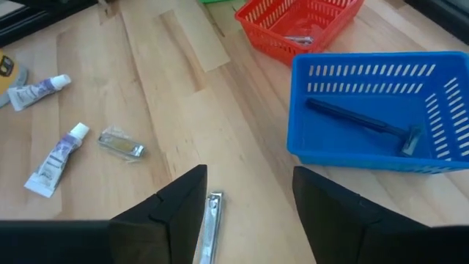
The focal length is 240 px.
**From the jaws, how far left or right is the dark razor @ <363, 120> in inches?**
right: 5.0 in

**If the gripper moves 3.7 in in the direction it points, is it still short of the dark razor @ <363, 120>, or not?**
yes

